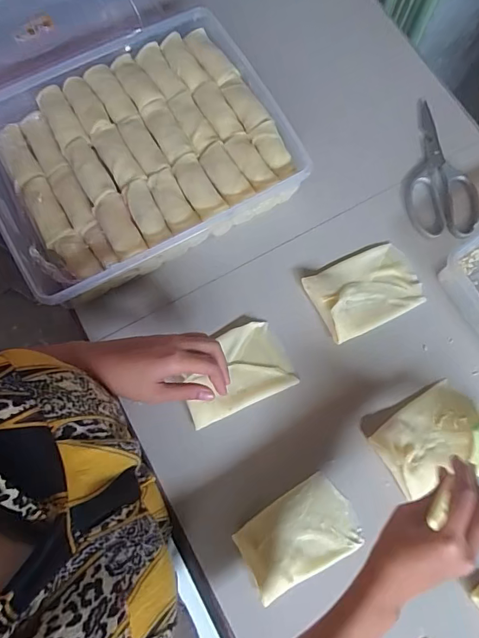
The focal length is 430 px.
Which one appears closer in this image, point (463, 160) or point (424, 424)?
point (424, 424)

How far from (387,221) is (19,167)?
1.597 ft

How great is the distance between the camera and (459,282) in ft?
1.748

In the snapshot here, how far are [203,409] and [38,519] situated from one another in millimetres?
255

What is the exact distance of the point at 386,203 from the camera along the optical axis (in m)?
0.580

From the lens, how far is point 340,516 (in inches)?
18.90

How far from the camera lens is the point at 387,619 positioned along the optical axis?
35.5cm

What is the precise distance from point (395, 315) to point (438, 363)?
7.8cm

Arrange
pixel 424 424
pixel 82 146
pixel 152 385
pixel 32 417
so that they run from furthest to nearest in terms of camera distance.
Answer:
pixel 82 146
pixel 424 424
pixel 152 385
pixel 32 417

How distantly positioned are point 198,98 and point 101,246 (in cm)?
23.2

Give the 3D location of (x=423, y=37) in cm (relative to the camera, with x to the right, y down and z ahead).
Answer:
(36.7, -55.8, 85.5)

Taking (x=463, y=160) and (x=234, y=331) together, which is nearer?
(x=234, y=331)

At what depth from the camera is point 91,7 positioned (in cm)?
76.3

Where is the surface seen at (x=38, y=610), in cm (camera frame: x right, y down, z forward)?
(-10.4, 15.2, 22.7)

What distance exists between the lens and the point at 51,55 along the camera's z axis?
0.618 m

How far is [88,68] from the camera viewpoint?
1.893ft

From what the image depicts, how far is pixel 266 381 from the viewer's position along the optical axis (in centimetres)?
51.6

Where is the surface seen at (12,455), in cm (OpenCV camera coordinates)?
(-14.3, 8.6, 27.6)

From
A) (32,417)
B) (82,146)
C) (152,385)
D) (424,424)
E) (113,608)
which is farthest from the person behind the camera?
(82,146)

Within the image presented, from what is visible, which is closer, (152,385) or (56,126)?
(152,385)

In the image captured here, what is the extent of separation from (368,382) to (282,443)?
0.420ft

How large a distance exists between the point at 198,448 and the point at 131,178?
33.4cm

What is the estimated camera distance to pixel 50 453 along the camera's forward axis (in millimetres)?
291
